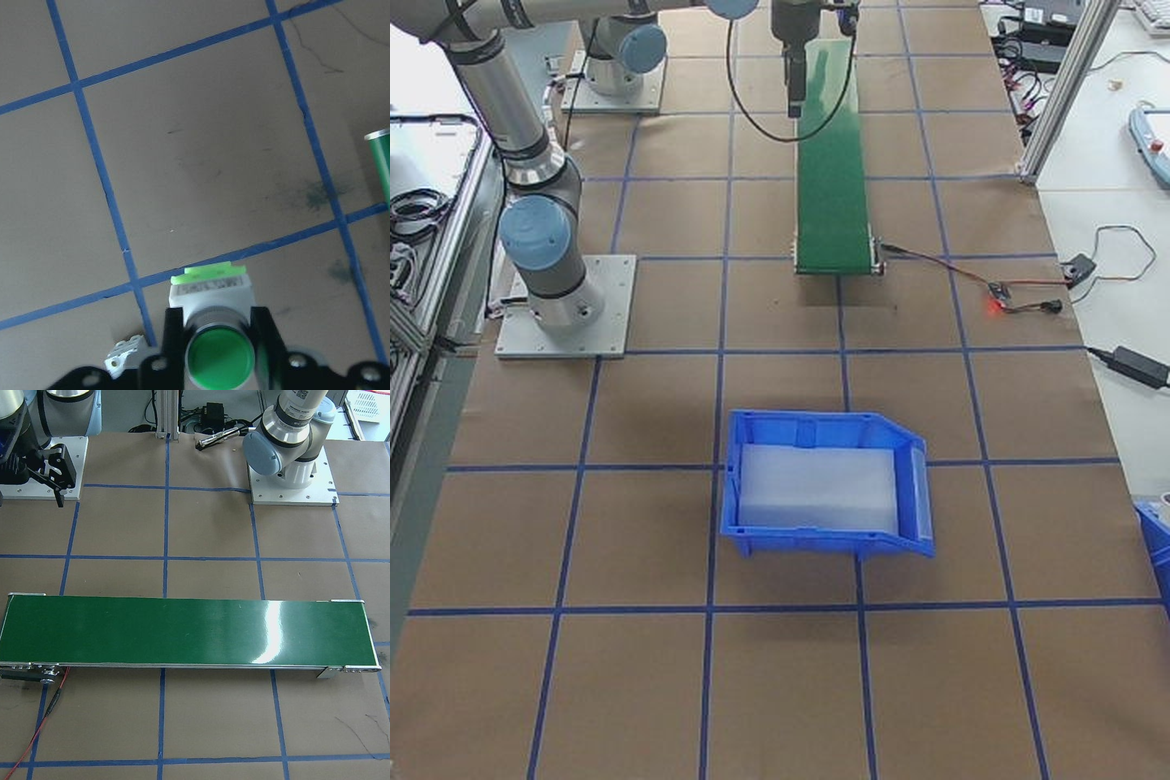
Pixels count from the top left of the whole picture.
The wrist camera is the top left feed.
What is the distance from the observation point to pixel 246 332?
14.3 centimetres

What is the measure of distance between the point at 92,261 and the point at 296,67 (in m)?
0.325

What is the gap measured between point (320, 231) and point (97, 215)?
0.841 feet

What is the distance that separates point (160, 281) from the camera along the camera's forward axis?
43.2 centimetres

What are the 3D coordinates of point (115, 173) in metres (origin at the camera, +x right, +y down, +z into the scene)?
(-0.093, -0.025, 0.434)

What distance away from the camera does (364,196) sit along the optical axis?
0.428 metres

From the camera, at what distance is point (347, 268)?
42.8 cm

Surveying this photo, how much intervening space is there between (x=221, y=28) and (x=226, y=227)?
0.753 feet

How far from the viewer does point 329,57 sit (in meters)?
0.430

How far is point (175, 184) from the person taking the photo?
43.2 centimetres

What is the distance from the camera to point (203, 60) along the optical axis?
43.2 cm

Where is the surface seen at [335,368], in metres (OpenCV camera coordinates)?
(0.159, 0.196, 0.427)

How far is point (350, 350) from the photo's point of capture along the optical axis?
1.401 ft

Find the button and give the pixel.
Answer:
[208,292]

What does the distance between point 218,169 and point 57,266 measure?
219 millimetres
